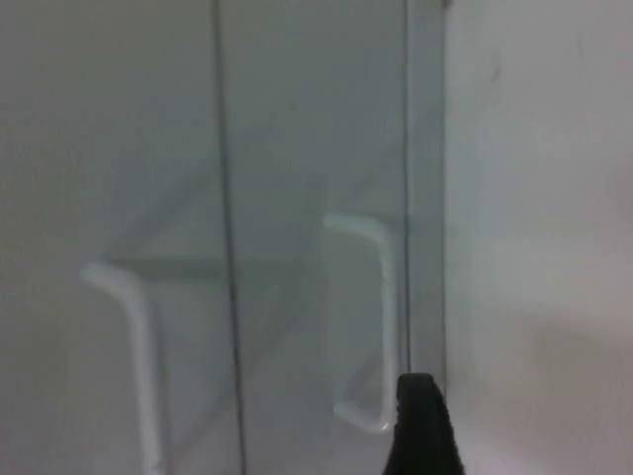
need distance the surface at (336, 200) to the surface at (382, 142)
Tell me briefly.
=> It comes to 0.028 meters.
Where along the depth axis is the surface at (425, 68), counting from the camera? Tell me briefly.
=> Estimated at 0.214 meters.
Is the surface at (336, 200) nearer than 0.3 meters to the camera or not? Yes or no?
=> yes
What's the camera's distance to the surface at (382, 142)? Tell me briefly.
=> Close to 0.206 meters.
Find the distance between the surface at (457, 308) and the camera. Tell me briefly.
=> The camera is 0.230 meters from the surface at (457, 308).
Is the surface at (26, 265) less than 0.08 meters away from where the picture was taken? Yes or no?
=> no
what is distance of the surface at (483, 144) to the camera
Tell me briefly.
=> Estimated at 0.211 meters.
For the log: distance between the surface at (551, 286) and the surface at (483, 144)? Tell me briefly.
=> Roughly 0.053 meters in a straight line.
